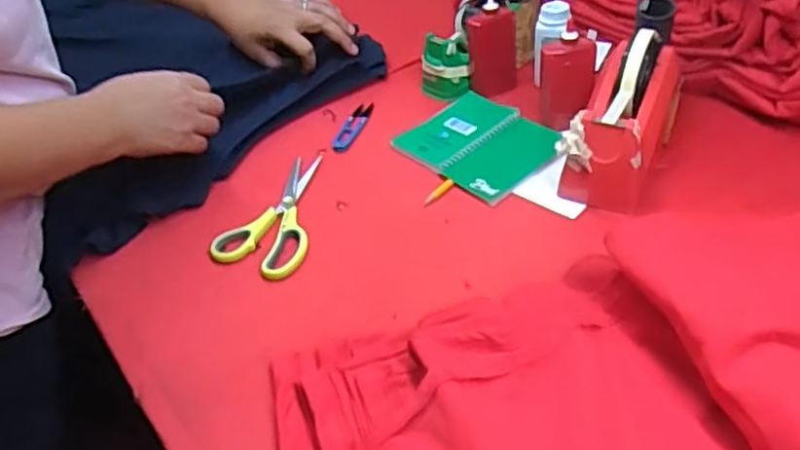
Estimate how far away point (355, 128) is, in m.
0.83
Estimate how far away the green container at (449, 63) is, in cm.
85.0
